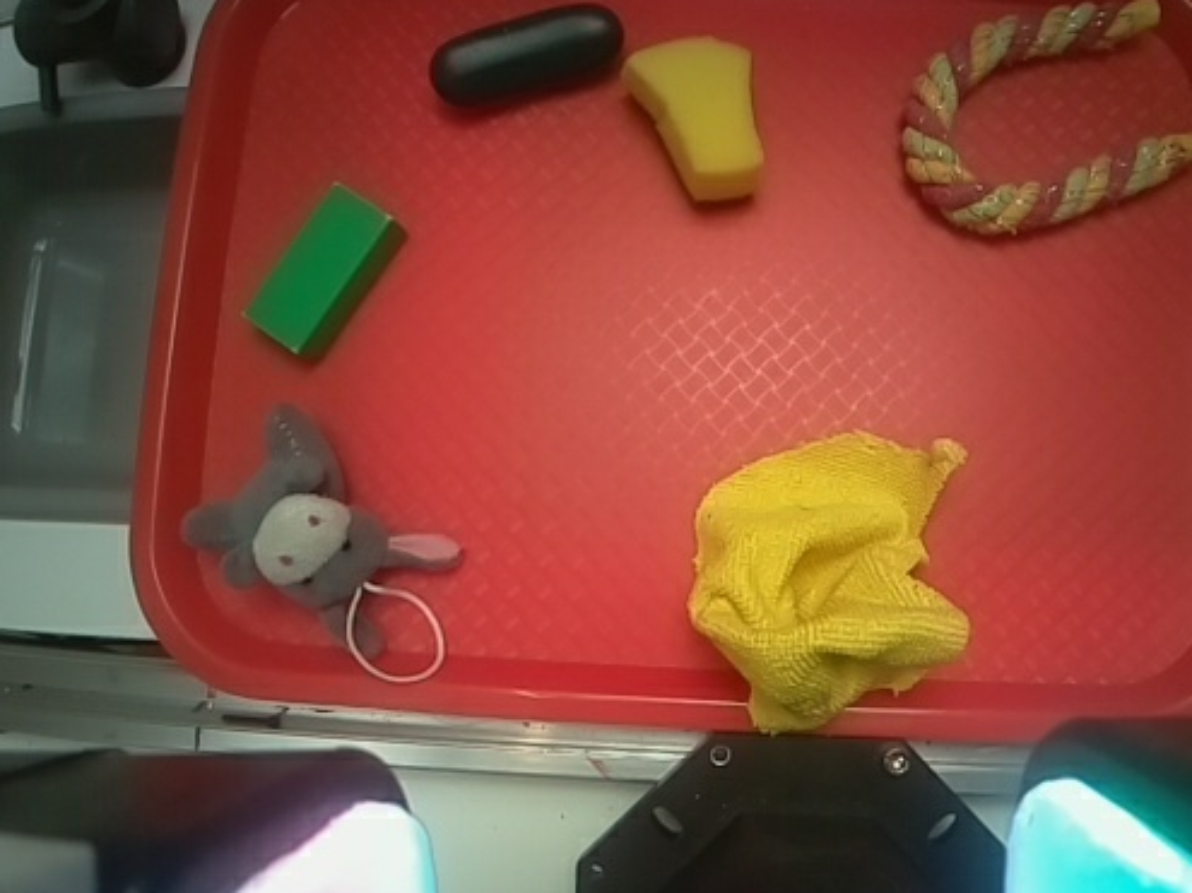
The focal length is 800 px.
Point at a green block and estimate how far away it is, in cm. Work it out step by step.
Position in the image: (323, 268)
Opposite edges: (277, 342), (371, 205)
Size in the image = √((371 − 277)² + (342 − 205)²) = 166 px
Actual size ≈ 6.2 cm
Depth = focal length × actual size ÷ size in the image = 800 × 6.2 ÷ 166 = 29.9 cm
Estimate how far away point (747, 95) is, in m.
0.273
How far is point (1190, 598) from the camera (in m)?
0.283
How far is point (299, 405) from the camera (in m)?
0.298
